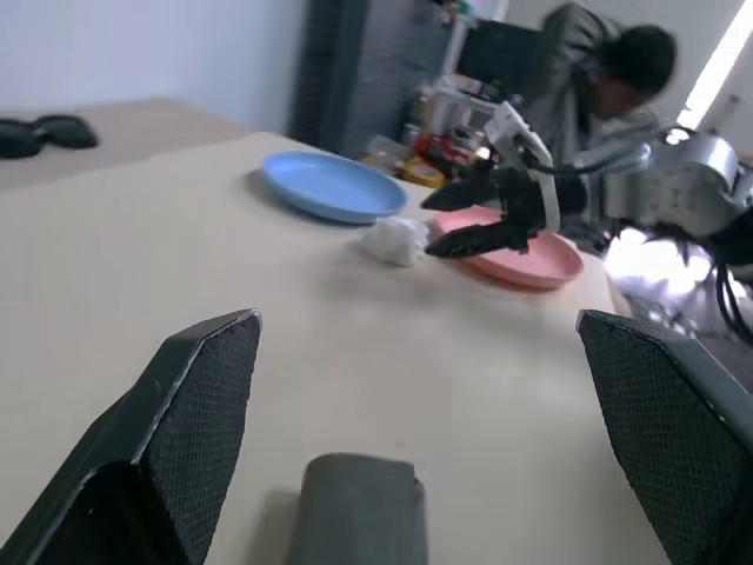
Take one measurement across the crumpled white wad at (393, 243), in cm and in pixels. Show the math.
Real size ≈ 5.0 cm
Endpoints: (388, 263), (400, 217)
Size in pixels = √((400 - 388)² + (263 - 217)²) = 48 px
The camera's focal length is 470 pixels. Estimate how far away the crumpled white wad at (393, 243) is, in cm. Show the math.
Distance = focal length × real size / size in pixels = 470 × 5.0 / 48 = 49.0 cm
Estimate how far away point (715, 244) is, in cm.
39.1
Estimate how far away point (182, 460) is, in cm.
6.5
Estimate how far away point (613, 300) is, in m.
0.560
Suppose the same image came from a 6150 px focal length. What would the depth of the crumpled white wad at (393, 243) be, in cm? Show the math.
Distance = focal length × real size / size in pixels = 6150 × 5.0 / 48 = 640.6 cm
